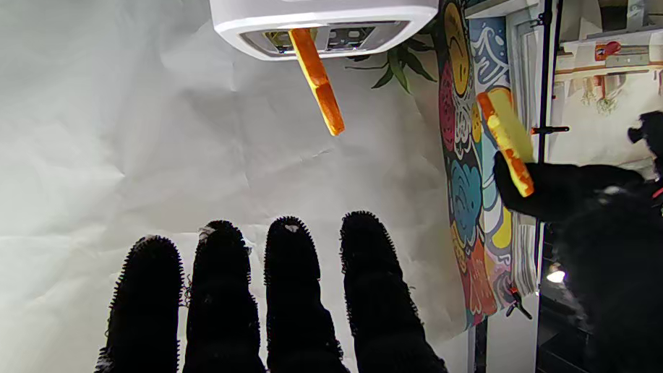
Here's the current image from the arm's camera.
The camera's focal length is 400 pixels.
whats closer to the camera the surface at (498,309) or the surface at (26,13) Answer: the surface at (26,13)
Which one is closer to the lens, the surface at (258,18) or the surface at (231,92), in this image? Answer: the surface at (258,18)
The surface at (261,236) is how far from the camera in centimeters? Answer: 89.8 centimetres
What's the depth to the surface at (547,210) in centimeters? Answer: 45.8 centimetres
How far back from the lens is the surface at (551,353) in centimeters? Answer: 313.7 centimetres
